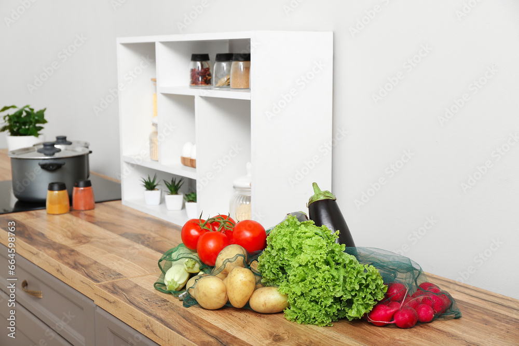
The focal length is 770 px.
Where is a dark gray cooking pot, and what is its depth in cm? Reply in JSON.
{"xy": [46, 169], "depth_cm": 220.8}
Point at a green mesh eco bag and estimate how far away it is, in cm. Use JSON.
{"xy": [408, 279], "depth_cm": 144.1}
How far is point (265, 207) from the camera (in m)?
1.789
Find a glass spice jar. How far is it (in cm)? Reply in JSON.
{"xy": [241, 197], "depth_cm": 189.9}
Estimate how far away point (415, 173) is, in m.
1.710
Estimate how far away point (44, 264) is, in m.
1.758
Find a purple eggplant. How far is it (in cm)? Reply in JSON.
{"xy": [329, 215], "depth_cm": 147.3}
